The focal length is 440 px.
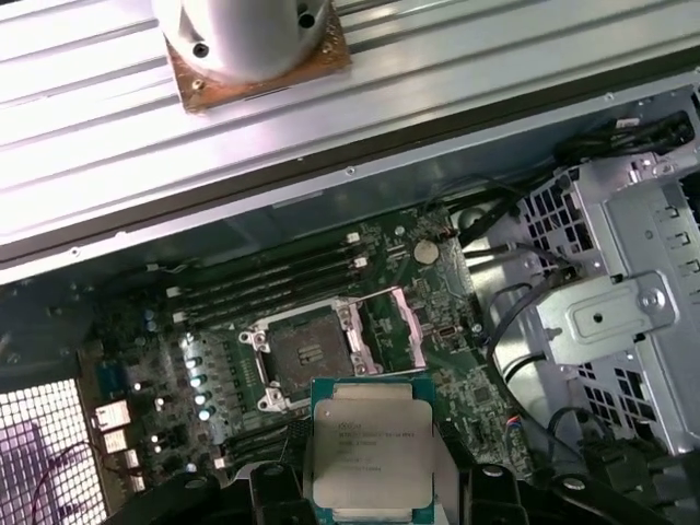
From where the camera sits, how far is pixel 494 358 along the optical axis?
1.167 ft

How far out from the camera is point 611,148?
0.272 meters

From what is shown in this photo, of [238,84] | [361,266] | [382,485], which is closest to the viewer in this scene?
[382,485]

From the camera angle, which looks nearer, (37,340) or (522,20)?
(37,340)

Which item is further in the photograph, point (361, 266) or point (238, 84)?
point (238, 84)

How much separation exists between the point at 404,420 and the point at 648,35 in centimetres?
44.4

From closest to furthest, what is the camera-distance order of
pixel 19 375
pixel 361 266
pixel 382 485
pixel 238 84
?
pixel 382 485 → pixel 19 375 → pixel 361 266 → pixel 238 84

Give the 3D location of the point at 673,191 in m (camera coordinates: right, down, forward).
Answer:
(0.215, -0.050, 0.283)

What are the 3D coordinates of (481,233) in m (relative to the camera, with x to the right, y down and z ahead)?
(0.115, -0.029, 0.372)

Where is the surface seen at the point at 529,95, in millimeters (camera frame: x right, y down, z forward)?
(92, -86, 217)

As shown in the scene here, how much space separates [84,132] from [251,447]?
1.020ft

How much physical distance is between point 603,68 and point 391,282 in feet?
0.927

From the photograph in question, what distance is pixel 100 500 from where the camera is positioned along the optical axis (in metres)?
0.300

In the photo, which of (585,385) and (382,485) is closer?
(382,485)

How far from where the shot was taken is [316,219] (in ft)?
1.033

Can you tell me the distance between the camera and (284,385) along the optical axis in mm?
342

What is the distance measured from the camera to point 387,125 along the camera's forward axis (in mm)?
391

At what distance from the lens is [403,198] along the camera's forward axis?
334 mm

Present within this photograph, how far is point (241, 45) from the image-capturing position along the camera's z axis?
1.122ft

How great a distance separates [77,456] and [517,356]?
14.69 inches

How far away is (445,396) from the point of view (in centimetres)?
34.6

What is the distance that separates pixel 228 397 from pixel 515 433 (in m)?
0.230

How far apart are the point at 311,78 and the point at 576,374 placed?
0.346 m
